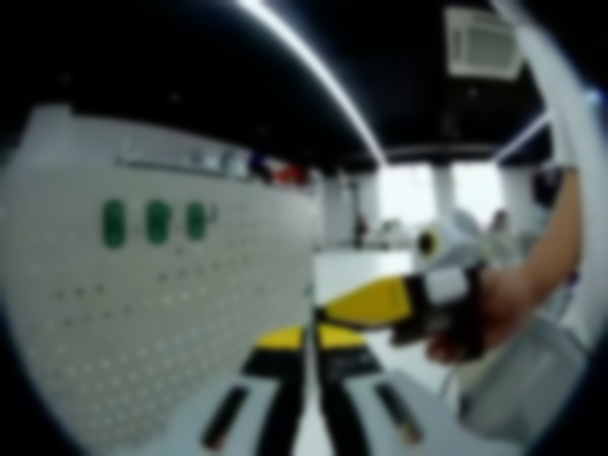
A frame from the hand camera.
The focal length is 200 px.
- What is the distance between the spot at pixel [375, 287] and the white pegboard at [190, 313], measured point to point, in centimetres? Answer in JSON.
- {"answer_cm": 21.0}
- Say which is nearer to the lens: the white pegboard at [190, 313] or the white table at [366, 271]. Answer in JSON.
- {"answer": "white pegboard"}
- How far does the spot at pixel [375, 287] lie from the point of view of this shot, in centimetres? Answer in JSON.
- {"answer_cm": 11.1}
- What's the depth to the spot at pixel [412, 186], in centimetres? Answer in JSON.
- {"answer_cm": 501.2}
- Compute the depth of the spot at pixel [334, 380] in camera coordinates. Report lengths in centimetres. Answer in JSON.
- {"answer_cm": 6.0}
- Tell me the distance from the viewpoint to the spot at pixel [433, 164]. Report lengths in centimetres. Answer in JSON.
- {"answer_cm": 461.3}
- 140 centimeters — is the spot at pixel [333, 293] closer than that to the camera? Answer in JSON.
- {"answer": true}
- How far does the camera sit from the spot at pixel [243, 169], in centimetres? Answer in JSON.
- {"answer_cm": 290.5}
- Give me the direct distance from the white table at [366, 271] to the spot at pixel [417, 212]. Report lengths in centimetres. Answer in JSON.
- {"answer_cm": 472.4}
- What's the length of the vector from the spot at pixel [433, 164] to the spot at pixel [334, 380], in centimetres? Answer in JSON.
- {"answer_cm": 610.2}
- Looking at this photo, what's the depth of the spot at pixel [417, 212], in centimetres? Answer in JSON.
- {"answer_cm": 496.5}
